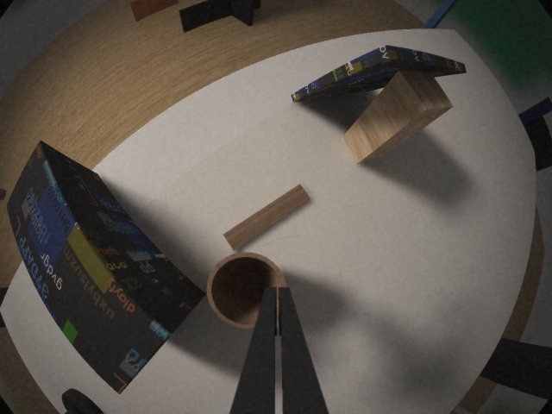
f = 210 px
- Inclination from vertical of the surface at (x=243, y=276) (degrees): 90 deg
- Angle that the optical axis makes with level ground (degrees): 77 deg
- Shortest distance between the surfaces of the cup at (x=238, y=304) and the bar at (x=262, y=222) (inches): 0.4 inches
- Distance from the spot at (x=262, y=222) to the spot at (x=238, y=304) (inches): 3.1 inches
